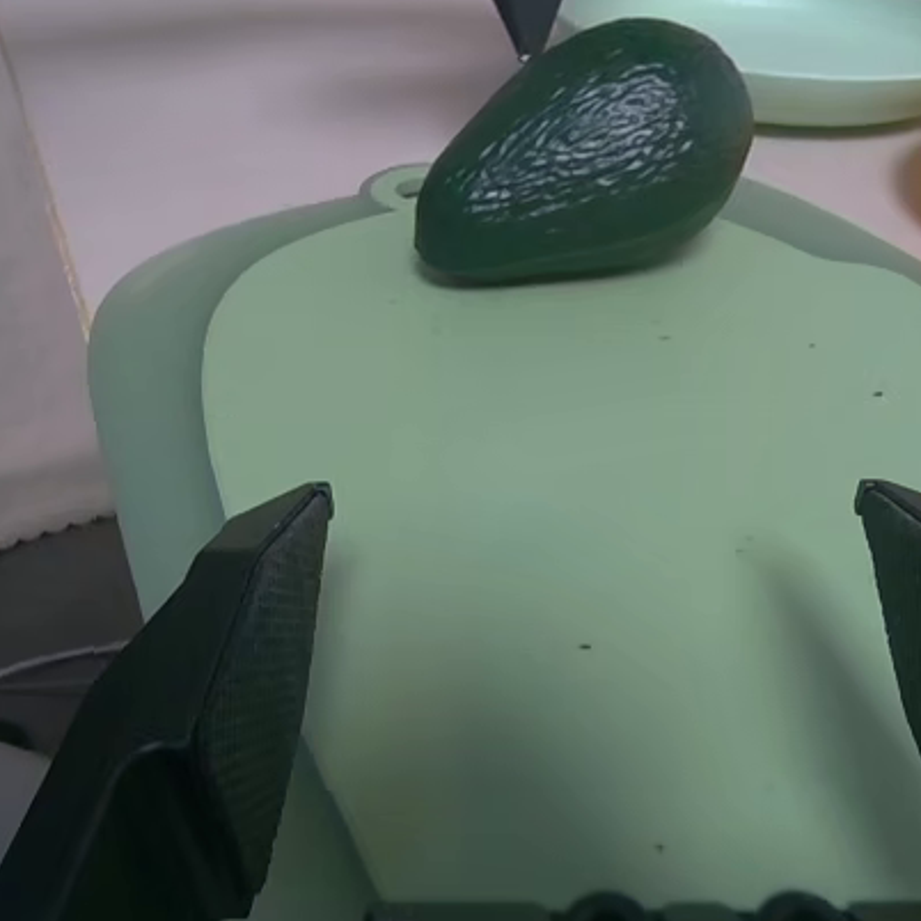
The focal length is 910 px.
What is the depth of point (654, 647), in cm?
15.0
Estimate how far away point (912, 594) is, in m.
0.110
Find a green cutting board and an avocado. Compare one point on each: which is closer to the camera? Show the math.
Green cutting board: pixel (603, 660), depth ≈ 14.8 cm
Avocado: pixel (608, 152), depth ≈ 22.2 cm
Depths: 14.8 < 22.2
Closer: green cutting board
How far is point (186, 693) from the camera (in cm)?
8.2
